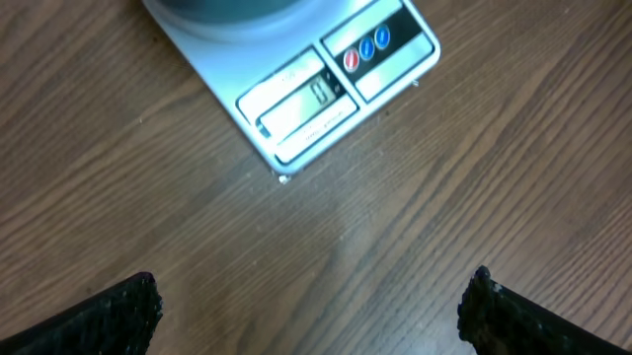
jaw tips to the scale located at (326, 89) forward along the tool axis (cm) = 15.5
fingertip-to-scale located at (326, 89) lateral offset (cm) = 0.7 to the right
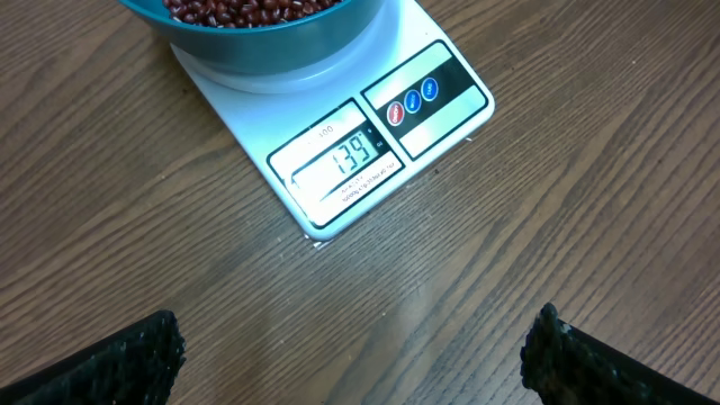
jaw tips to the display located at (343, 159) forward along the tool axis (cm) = 14.4
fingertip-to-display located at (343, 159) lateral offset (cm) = 1.0 to the left
